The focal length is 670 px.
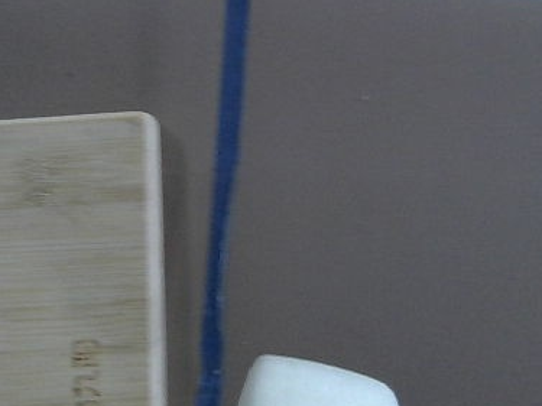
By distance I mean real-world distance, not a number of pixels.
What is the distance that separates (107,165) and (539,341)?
0.188 meters

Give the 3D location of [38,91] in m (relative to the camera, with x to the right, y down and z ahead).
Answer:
(-0.097, -0.046, 0.276)

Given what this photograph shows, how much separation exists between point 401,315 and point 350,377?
0.125m

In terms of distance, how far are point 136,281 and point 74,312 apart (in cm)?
2.7

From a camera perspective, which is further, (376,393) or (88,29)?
(88,29)

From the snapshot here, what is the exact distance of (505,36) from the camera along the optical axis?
11.08 inches

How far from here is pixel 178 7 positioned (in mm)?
277

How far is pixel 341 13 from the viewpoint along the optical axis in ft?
0.911

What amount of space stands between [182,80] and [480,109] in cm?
12.4

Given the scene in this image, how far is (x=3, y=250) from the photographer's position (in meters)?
0.261

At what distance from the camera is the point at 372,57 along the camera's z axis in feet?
0.911

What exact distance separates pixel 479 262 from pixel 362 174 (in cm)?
6.0

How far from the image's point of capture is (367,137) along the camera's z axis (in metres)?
0.278

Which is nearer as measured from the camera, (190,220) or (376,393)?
(376,393)

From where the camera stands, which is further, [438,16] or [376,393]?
[438,16]

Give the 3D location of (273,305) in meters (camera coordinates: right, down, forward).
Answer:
(0.001, 0.042, 0.277)

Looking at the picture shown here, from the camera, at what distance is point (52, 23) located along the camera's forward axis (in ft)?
0.907

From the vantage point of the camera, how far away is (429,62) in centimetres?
27.8

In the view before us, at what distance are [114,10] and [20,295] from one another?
0.122 metres

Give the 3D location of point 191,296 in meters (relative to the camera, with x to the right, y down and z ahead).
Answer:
(-0.032, 0.038, 0.275)

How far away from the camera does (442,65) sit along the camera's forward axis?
27.9 centimetres
